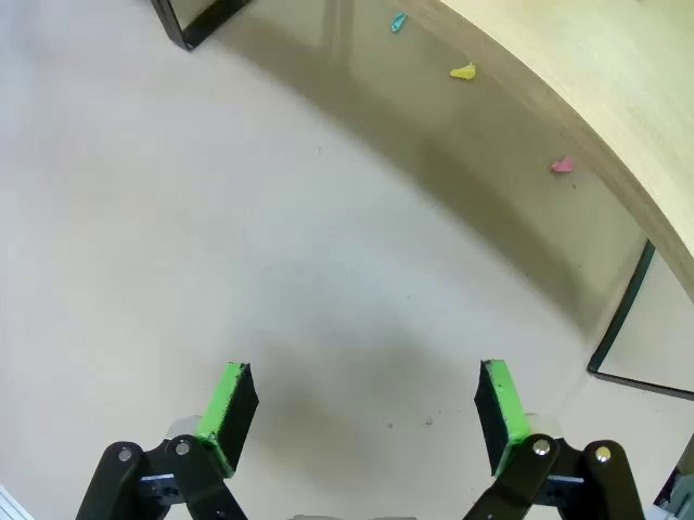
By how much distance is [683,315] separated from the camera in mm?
274

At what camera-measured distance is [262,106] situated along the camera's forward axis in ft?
0.83

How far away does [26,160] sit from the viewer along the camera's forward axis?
0.23m

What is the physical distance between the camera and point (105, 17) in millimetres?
245

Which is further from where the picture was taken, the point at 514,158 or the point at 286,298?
the point at 514,158

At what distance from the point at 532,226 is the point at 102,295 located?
30.9 cm

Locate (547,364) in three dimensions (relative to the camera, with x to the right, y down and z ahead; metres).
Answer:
(0.148, 0.071, 0.257)

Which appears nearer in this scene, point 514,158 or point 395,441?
point 395,441

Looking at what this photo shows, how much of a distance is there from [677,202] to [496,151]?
181mm

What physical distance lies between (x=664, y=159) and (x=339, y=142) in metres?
0.20

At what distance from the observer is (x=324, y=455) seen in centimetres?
23.8

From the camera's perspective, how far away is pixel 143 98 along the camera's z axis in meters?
0.24

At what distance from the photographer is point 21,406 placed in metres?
0.22

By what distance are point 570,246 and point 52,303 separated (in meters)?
0.39

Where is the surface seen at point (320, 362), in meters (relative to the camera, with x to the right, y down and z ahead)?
(-0.017, 0.060, 0.243)

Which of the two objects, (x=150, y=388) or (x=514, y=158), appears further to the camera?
(x=514, y=158)

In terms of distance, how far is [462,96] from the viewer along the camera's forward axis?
0.876ft
